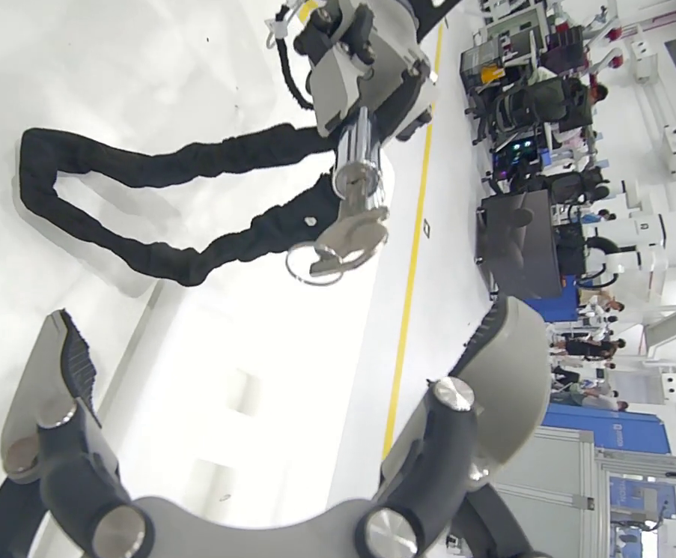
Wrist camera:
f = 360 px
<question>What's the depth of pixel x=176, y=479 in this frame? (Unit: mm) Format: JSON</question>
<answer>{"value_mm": 253}</answer>
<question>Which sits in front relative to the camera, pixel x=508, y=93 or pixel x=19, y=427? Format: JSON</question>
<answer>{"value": "pixel x=19, y=427"}</answer>
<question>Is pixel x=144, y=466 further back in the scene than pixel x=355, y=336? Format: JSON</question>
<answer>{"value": false}</answer>
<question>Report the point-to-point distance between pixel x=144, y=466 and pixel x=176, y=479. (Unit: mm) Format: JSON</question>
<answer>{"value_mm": 32}</answer>
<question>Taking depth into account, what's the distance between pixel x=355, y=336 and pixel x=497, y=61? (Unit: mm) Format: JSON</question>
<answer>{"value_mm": 4915}</answer>
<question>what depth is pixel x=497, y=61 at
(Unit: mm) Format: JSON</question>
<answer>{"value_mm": 4360}</answer>
